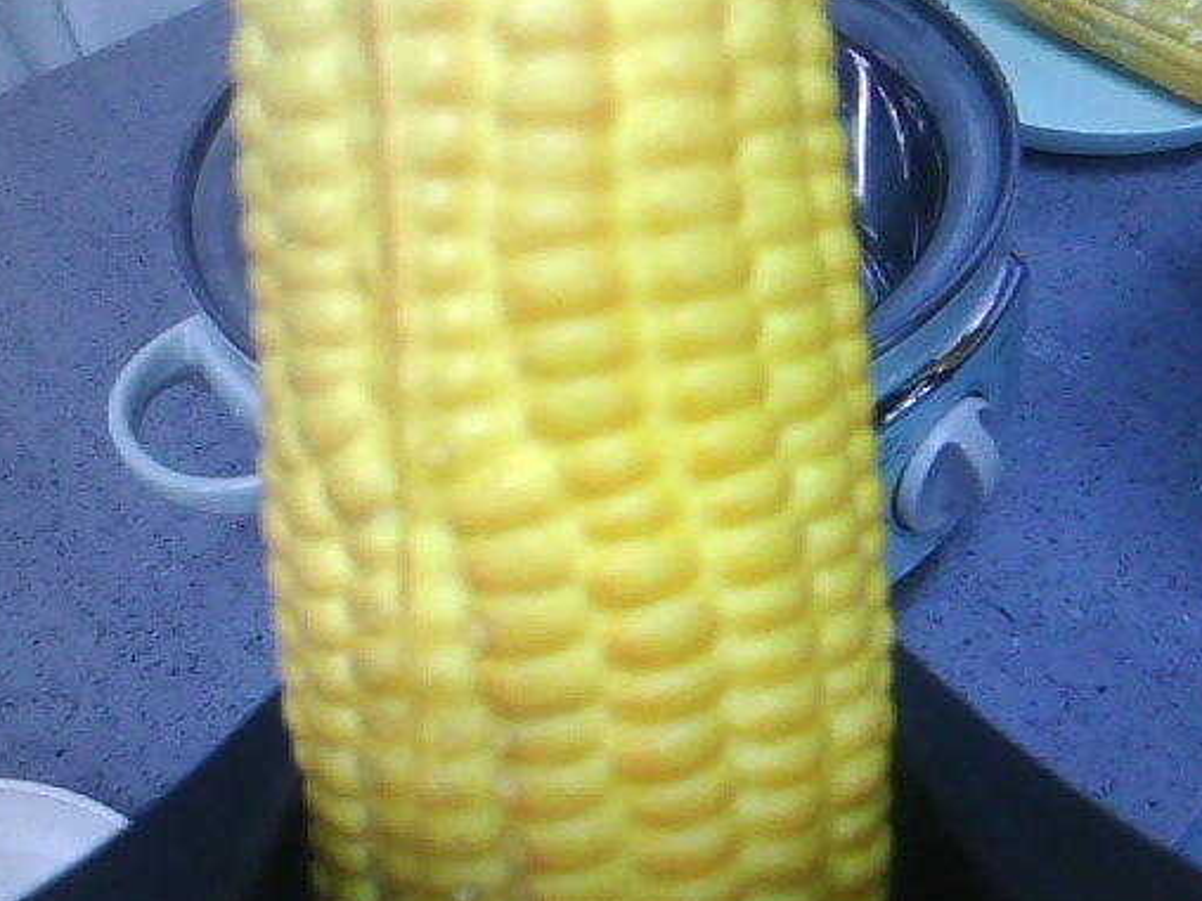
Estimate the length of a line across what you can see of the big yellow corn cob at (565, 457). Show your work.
Real span: about 4.4 cm
Endpoints: (267, 480), (869, 435)
Span in the image = sqrt((869 - 267)^2 + (480 - 435)^2) = 604 px
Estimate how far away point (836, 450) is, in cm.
8.4
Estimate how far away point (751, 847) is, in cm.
8.1
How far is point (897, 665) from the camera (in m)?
0.096
